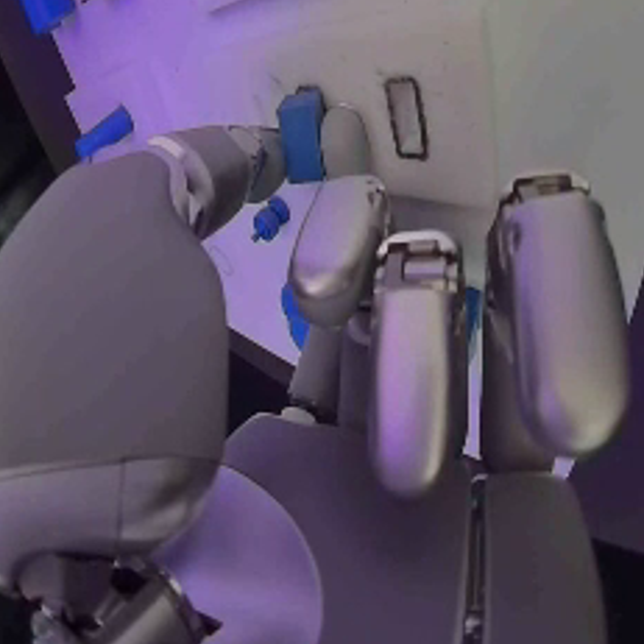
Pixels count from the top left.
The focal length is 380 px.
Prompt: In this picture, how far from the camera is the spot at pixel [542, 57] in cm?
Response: 8.1

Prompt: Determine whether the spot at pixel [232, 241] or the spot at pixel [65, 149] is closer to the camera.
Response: spot at pixel [232, 241]

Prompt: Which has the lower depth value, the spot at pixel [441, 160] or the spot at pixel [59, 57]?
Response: spot at pixel [441, 160]

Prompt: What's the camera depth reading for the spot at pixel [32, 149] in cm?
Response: 84.8

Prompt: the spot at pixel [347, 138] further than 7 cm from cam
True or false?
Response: true

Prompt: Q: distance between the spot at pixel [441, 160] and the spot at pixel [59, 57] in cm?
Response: 33.2

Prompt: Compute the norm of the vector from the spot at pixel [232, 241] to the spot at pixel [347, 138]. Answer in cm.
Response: 15.1

